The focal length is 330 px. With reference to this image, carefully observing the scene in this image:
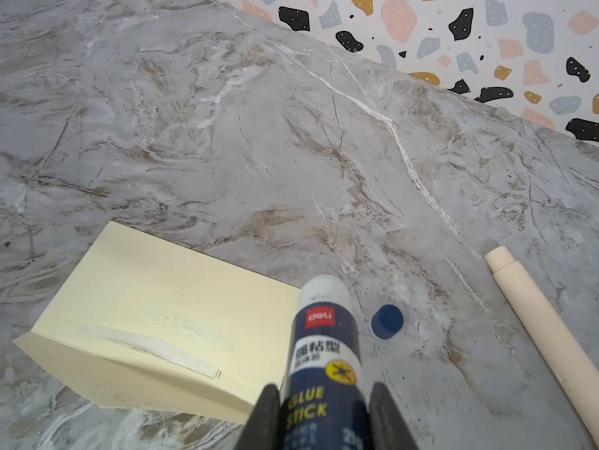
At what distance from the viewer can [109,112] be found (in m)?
0.43

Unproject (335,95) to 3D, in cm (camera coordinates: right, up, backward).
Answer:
(5.4, 17.7, -47.7)

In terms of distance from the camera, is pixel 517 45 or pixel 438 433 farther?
pixel 517 45

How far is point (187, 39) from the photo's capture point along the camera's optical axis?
509mm

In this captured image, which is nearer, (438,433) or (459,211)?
(438,433)

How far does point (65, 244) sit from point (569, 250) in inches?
22.03

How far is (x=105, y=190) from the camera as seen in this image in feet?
1.25

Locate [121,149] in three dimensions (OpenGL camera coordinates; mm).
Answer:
(-208, 84, -406)

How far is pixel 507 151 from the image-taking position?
0.45m

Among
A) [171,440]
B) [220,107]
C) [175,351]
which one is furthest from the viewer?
[220,107]

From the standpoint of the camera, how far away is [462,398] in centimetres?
30.2

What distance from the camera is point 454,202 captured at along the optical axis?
40.3 cm

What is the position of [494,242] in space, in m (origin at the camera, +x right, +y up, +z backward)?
(0.233, -0.019, -0.381)

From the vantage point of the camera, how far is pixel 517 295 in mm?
330

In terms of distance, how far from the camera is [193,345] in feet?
1.02

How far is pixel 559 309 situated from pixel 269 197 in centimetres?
34.2

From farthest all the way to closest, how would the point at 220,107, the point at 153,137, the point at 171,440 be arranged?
the point at 220,107, the point at 153,137, the point at 171,440

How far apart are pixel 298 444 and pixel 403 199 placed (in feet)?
1.17

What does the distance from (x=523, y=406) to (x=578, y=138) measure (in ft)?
1.39

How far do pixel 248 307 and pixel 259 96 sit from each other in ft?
0.91

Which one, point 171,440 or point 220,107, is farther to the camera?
point 220,107

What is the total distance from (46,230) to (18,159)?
0.10 m

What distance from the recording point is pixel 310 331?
0.368 ft
